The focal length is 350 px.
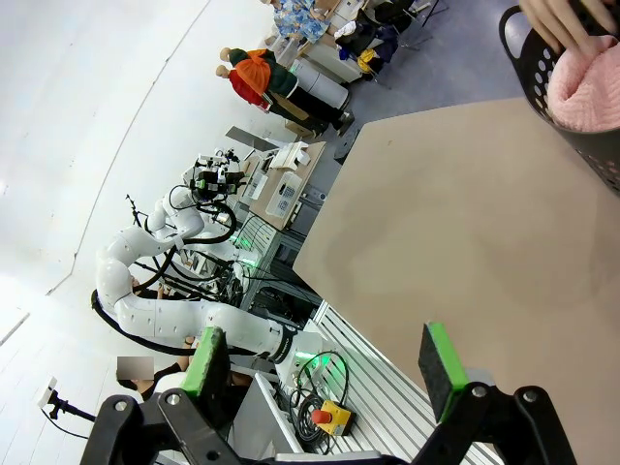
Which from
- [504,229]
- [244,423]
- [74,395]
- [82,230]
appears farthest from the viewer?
[82,230]

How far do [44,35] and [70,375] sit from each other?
3897 millimetres

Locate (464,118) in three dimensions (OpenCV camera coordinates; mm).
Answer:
(360, -282, 737)

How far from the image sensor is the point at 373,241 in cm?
86.6

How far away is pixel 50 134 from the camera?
3.253 m

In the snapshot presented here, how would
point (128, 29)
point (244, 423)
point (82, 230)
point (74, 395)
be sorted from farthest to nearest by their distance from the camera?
point (82, 230) > point (128, 29) > point (74, 395) > point (244, 423)

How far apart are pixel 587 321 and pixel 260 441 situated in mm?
1090

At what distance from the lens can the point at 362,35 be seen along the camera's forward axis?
316.3 centimetres

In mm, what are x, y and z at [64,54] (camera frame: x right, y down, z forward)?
(-2980, -2218, 3032)

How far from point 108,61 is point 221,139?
1758mm

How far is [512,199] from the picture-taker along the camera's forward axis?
0.533 m

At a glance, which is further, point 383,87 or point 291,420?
point 383,87

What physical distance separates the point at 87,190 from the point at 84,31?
6.543 feet

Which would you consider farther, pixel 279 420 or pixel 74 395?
pixel 74 395

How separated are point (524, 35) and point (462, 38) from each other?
76.8 cm

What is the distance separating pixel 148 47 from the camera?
340.2 cm

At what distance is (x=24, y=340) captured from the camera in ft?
7.306

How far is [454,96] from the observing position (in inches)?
90.77

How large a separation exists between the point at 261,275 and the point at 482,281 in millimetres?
1734

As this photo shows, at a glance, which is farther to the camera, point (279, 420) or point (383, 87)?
point (383, 87)

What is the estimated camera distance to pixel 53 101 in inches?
124.17

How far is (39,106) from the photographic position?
3091 millimetres

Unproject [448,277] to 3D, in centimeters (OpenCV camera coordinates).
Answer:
(24.8, 7.1, 60.1)
